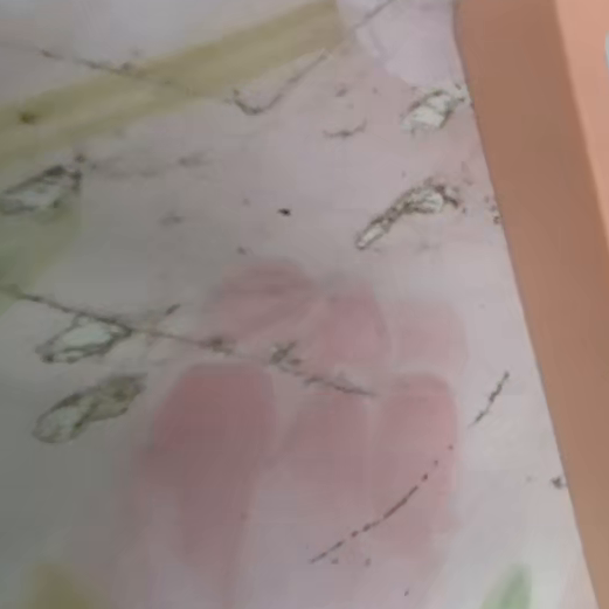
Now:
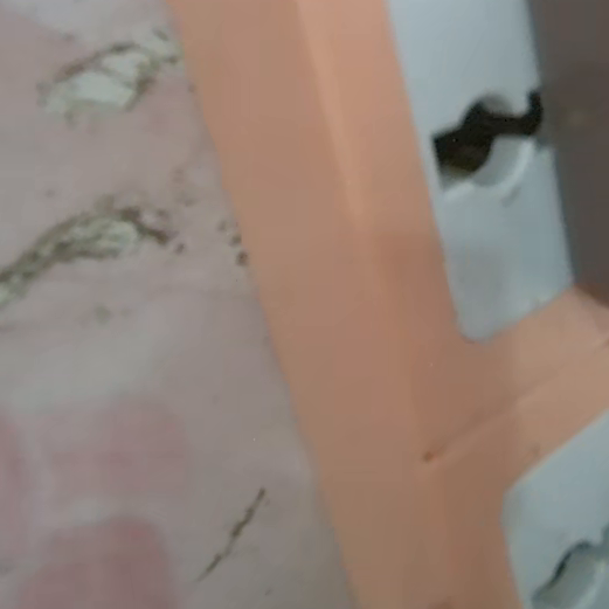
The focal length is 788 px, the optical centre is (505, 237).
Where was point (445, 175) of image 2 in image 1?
out of view
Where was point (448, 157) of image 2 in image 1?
out of view
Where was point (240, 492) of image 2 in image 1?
[494, 371]
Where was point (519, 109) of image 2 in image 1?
out of view
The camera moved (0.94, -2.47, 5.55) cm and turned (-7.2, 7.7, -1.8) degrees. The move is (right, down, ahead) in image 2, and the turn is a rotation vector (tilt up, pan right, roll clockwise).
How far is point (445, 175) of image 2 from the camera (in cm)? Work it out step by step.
Match in image 1: out of view, so can't triangulate
Estimated depth ≈ 7.4 cm
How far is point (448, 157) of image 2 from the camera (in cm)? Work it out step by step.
Match in image 1: out of view, so can't triangulate
Estimated depth ≈ 7.4 cm
